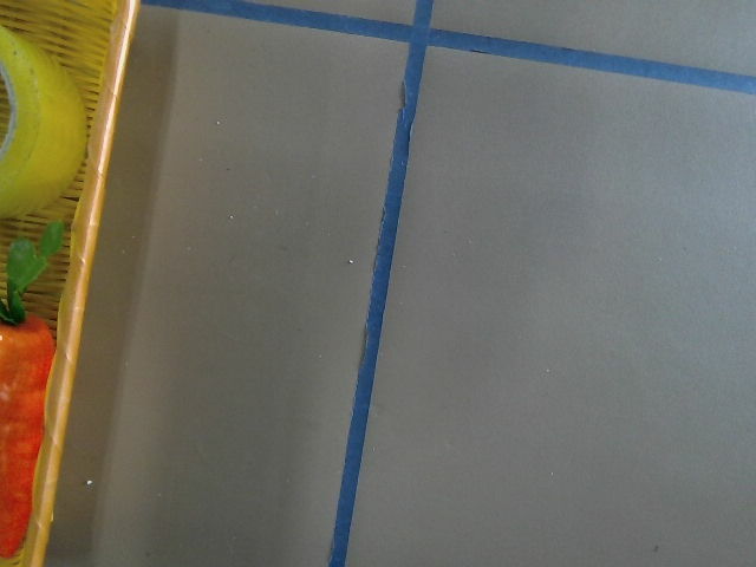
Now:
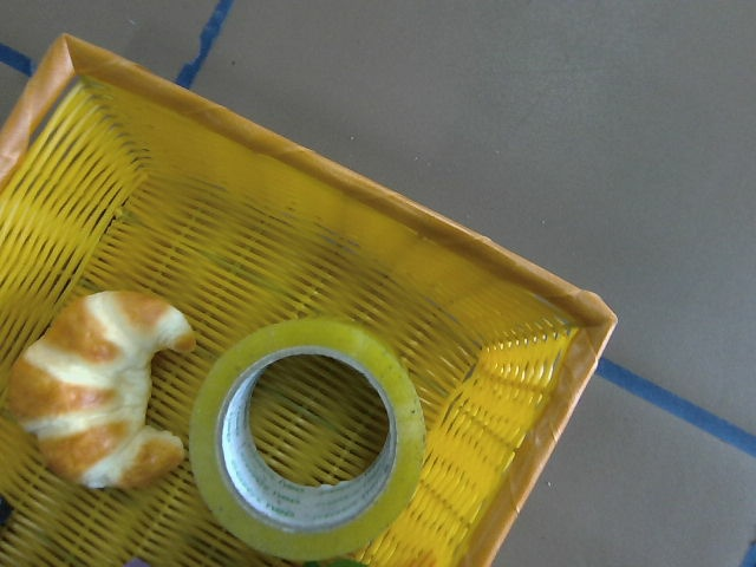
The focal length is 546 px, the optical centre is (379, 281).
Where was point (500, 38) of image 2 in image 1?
out of view
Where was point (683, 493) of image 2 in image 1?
[329, 89]
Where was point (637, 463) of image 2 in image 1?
[283, 78]
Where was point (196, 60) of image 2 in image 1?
out of view
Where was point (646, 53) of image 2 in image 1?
out of view
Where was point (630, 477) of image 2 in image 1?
[281, 92]
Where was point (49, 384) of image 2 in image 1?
out of view
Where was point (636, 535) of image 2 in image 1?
[302, 139]
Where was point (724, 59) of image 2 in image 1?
out of view
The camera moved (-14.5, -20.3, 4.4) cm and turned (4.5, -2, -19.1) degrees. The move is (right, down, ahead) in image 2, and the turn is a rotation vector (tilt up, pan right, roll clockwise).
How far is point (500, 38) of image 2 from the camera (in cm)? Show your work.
Match in image 1: out of view, so can't triangulate
Depth by eye ≈ 31.3 cm
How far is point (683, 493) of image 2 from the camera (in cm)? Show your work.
Match in image 1: (329, 89)
Lens distortion: small
With the camera's turn undone = (329, 89) rotated by (-4.5, 2, 19.1) degrees = (406, 133)
Disparity in y = 133 - 493 = -360 px
Pixels from centre = 133 - 281 = -148 px
Depth = (focal length × move down - pixels from centre × move ahead) / disparity = (546 × (-20.3) - (-148) × 4.4) / (-360) = (-11083.8 - (-651.2)) / (-360) = -10432.6 / (-360) = 29.0 cm
